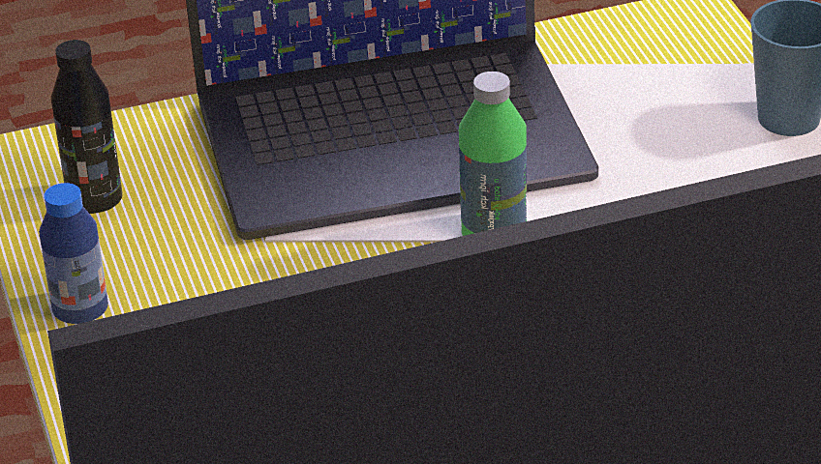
Seen from the camera, the cup located at x=787, y=66 lies at a depth of 2.09 m.
Along the camera's viewing axis, the laptop located at x=365, y=104 is 2.19 m out.
Looking through the camera, point x=56, y=238 is about 1.93 m away.
